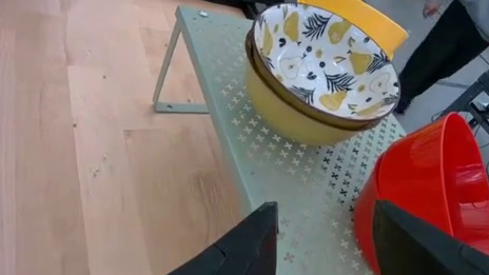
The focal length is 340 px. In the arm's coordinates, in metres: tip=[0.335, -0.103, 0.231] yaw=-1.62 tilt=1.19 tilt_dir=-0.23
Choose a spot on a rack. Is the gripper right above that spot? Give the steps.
Rack: at (298, 228)
Going straight down, the gripper lands: below the image
Offset right in the image ≈ 0.040 m
Offset up in the image ≈ 0.065 m
Image right, in the arm's axes = (cos(yaw), sin(yaw)) = (cos(-1.62), sin(-1.62)) = (-0.049, -0.999)
Image up, in the arm's axes = (-sin(yaw), cos(yaw)) = (0.999, -0.049)
Move = offset right * image right + offset up * image up = 0.040 * (-0.049, -0.999) + 0.065 * (0.999, -0.049) = (0.063, -0.043) m
New position = tip + move = (0.335, -0.103) + (0.063, -0.043) = (0.398, -0.146) m
Distance to move = sqrt(0.063^2 + (-0.043)^2) = 0.076 m
Lined up (within 0.02 m)? 0.076 >= 0.02, so no
